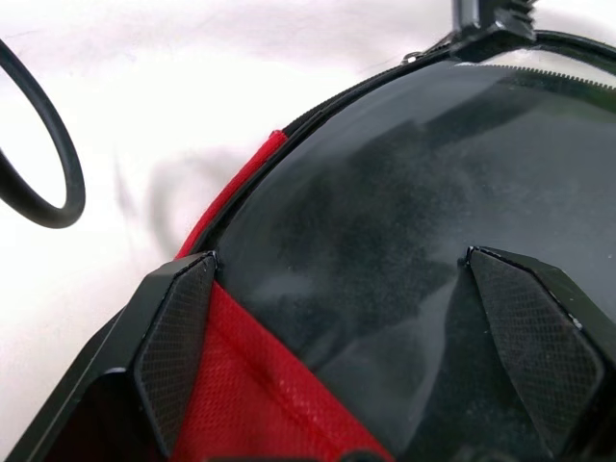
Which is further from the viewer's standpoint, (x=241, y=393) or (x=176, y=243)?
(x=176, y=243)

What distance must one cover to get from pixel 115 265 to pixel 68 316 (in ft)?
0.06

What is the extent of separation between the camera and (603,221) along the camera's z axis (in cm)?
10.2

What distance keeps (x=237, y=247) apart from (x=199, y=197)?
0.125 feet

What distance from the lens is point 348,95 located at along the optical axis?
12.7 centimetres

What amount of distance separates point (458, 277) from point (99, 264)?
106mm

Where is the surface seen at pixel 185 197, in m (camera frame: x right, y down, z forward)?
(-0.041, -0.012, 0.133)

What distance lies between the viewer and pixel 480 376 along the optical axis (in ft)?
0.28

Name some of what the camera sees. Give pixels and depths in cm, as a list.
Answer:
- table tennis paddle (405, 231): 10.6 cm

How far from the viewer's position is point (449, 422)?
0.08 metres

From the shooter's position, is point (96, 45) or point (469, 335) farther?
point (96, 45)

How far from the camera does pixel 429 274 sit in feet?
0.33

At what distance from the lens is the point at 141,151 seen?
0.470 ft

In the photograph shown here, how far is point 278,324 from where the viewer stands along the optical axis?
0.307 feet

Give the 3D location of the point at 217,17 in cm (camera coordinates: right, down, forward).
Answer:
(-4.3, -10.7, 18.9)

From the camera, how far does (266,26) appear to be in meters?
0.18

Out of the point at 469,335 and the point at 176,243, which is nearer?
the point at 469,335
